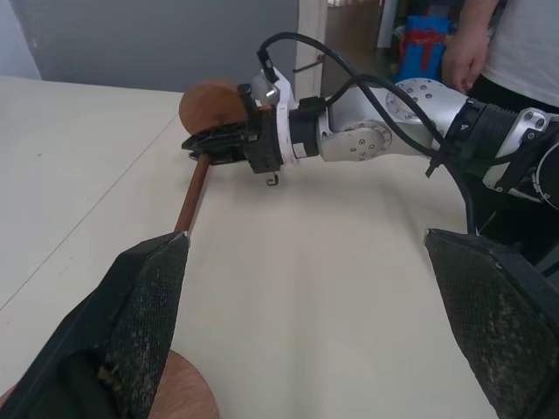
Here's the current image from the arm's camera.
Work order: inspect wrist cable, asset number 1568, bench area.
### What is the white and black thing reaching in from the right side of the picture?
It is a robot arm with a black cable running along it.

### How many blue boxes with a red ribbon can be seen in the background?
There is one blue box with a red ribbon.

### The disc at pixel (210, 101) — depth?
347 mm

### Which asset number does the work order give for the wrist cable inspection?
The asset number is 1568.

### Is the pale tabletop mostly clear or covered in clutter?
The tabletop is mostly clear.

